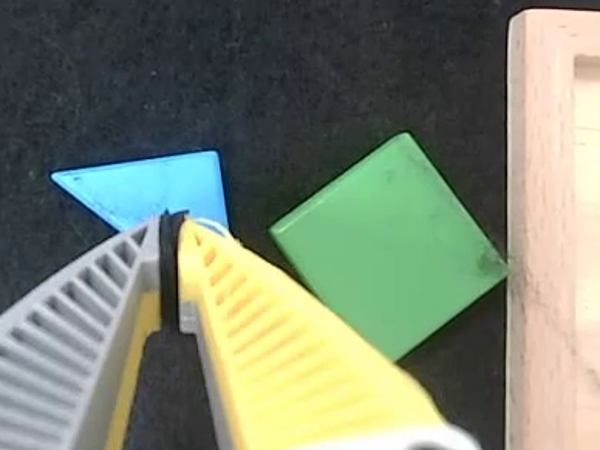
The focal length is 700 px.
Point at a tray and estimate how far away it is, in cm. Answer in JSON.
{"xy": [538, 234], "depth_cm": 14.5}
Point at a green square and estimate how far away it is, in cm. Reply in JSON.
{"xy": [390, 246], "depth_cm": 14.0}
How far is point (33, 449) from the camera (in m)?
0.077
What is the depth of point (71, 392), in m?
0.085
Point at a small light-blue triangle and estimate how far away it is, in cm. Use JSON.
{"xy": [152, 190], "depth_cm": 14.1}
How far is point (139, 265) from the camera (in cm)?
11.0
